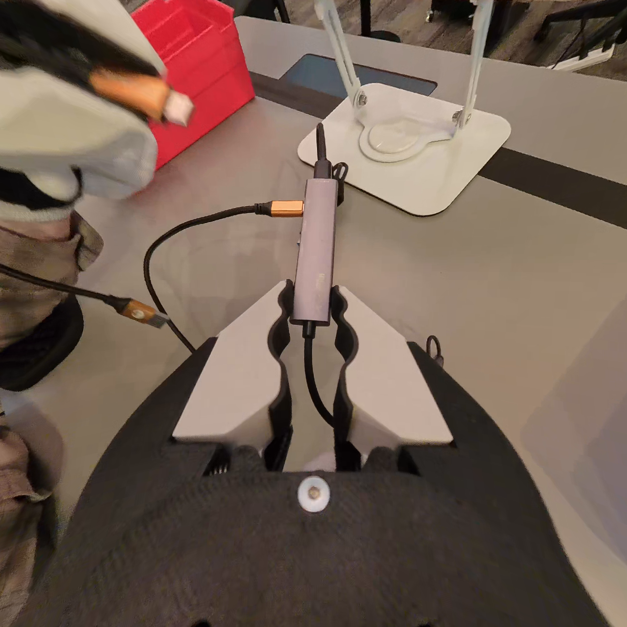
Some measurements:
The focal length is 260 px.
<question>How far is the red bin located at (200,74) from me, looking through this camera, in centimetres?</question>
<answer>38.0 cm.</answer>
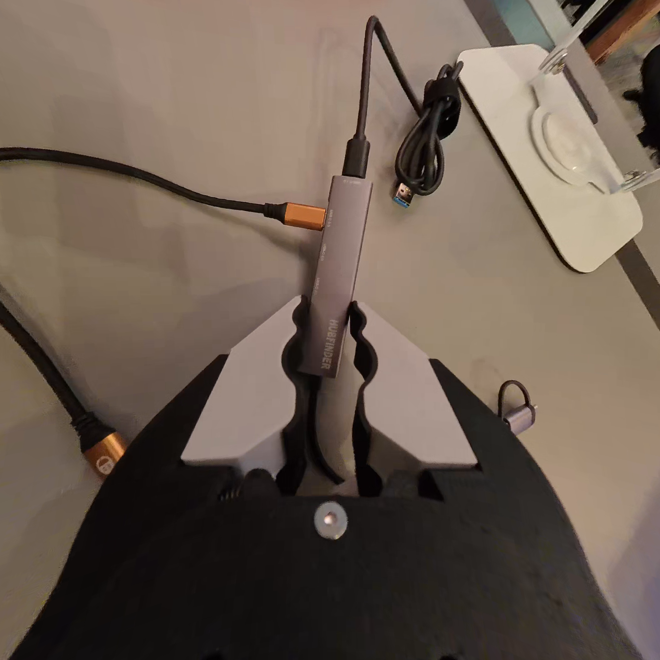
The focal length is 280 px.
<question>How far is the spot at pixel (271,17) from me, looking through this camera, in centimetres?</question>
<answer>18.8 cm.</answer>
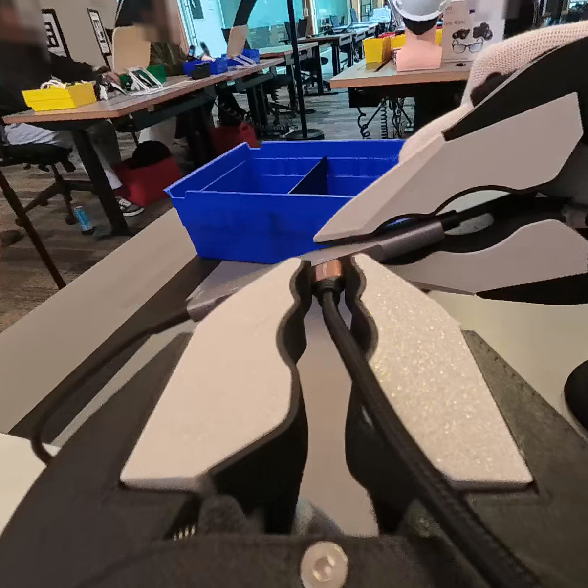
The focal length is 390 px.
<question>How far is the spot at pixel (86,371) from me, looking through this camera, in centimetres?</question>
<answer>40.0 cm.</answer>
